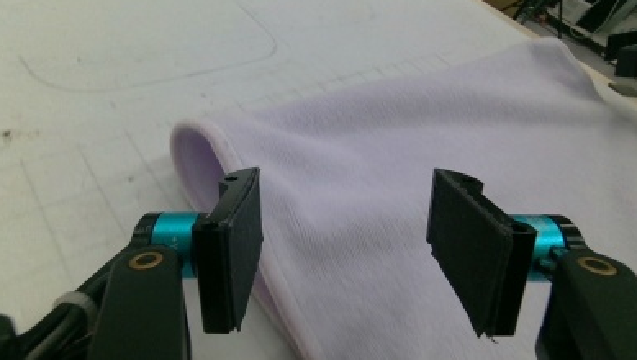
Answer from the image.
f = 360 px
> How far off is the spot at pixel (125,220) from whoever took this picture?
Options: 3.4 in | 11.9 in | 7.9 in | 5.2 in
5.2 in
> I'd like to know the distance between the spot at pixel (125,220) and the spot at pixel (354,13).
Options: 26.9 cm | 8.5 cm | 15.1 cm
26.9 cm
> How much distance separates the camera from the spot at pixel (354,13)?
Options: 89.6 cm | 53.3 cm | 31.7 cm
31.7 cm
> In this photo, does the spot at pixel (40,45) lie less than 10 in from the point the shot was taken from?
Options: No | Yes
Yes
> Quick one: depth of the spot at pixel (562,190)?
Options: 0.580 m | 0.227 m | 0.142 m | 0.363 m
0.227 m
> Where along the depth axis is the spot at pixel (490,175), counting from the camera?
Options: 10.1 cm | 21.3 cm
21.3 cm
